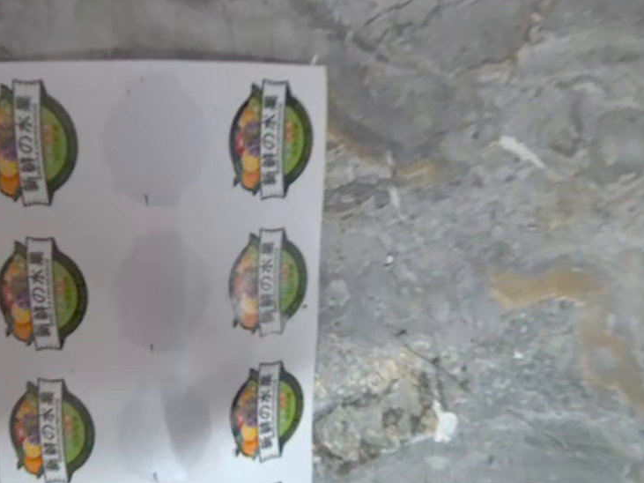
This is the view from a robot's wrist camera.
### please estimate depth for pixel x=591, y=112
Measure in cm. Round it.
Close to 15 cm.

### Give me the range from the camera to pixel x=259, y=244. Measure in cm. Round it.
About 13 cm from the camera.

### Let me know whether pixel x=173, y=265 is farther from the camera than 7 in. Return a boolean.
false

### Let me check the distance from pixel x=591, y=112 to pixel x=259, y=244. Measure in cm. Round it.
Roughly 8 cm in a straight line.

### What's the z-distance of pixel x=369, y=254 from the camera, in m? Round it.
Looks like 0.14 m.

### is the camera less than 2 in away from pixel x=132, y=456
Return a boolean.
false

